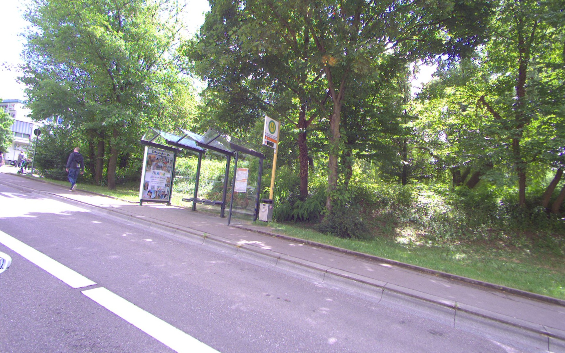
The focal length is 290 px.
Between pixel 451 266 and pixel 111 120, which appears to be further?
pixel 111 120

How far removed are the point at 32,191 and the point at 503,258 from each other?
55.6ft

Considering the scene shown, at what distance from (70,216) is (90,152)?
14.8 meters

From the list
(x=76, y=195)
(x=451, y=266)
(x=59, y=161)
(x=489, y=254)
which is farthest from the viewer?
(x=59, y=161)

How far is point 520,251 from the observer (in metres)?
9.04

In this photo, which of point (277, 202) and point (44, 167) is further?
point (44, 167)

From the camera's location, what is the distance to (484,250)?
919 centimetres

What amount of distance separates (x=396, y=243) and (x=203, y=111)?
28.1 metres

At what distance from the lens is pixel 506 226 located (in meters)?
10.6

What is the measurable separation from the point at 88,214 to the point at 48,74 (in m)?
11.4

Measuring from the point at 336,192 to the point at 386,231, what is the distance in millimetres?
2821

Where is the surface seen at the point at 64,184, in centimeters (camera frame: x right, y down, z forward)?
(-1188, -1, 1572)

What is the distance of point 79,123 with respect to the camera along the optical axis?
15672 mm

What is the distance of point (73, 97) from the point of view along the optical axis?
44.4 feet

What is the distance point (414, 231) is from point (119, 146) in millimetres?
15475

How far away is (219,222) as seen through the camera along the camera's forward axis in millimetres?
9357

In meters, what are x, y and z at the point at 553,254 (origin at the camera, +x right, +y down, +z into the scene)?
(8.14, 2.03, 8.77)

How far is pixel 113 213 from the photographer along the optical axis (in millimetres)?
8704

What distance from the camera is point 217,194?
1650cm

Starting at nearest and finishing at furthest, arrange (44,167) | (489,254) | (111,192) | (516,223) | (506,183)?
1. (506,183)
2. (489,254)
3. (516,223)
4. (111,192)
5. (44,167)

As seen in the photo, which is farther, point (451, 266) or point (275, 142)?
point (275, 142)

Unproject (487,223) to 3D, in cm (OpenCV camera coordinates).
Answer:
(760, 140, 1085)

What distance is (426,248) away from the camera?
9.49m
